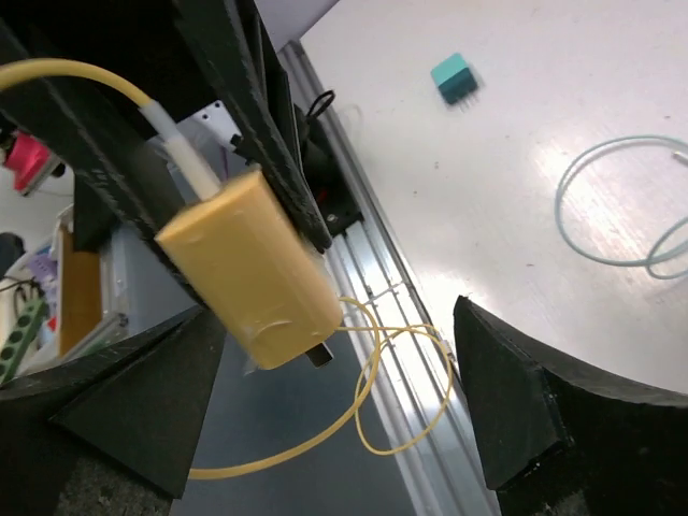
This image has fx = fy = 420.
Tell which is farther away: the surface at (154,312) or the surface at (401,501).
surface at (154,312)

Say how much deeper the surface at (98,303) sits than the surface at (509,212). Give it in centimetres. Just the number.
65.5

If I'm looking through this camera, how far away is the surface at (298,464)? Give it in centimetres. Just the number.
49.1

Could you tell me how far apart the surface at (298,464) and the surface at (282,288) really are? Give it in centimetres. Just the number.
46.0

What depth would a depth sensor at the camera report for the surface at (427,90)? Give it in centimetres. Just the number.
54.3

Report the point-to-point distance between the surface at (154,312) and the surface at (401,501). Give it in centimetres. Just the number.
52.7

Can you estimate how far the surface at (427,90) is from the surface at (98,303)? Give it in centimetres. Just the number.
99.8

